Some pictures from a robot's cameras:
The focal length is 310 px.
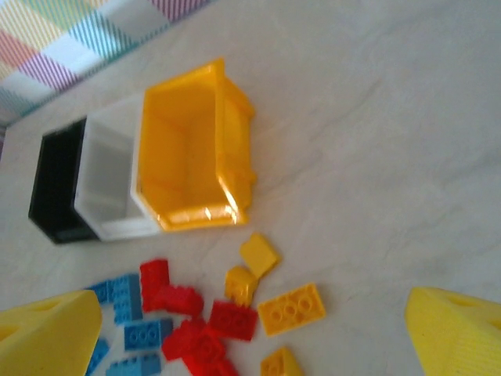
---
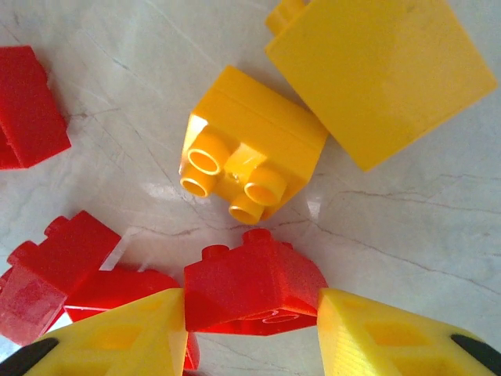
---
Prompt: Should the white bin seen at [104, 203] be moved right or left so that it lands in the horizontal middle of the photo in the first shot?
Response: right

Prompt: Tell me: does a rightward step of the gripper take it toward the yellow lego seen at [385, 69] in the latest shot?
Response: yes

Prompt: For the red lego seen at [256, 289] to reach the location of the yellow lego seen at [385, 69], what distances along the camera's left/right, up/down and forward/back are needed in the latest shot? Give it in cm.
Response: 2.7 centimetres right, 5.3 centimetres up, 2.0 centimetres back

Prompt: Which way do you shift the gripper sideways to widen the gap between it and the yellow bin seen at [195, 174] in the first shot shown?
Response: right

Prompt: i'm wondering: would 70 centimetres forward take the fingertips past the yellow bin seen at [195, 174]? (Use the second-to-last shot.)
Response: yes

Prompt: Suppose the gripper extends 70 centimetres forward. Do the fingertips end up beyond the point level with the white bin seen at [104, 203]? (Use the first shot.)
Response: yes

